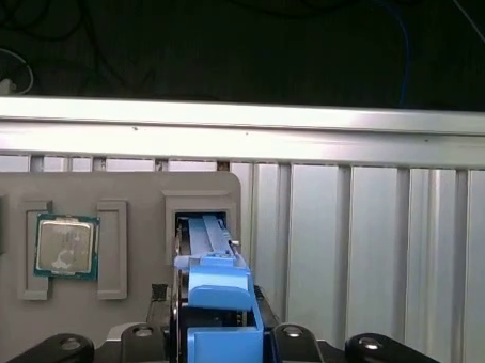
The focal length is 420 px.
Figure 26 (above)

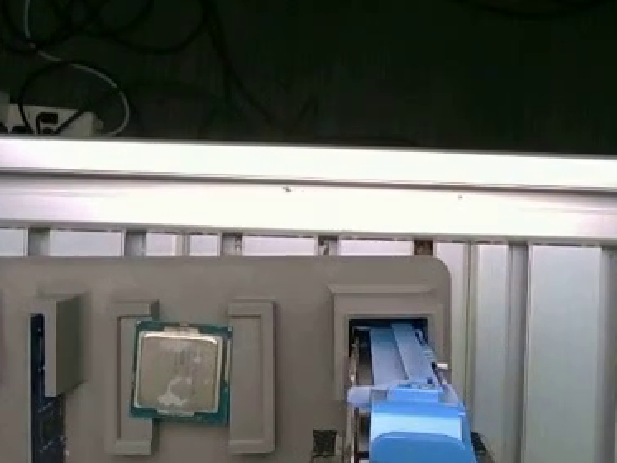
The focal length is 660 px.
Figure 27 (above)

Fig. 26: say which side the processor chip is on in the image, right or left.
left

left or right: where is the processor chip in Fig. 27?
left

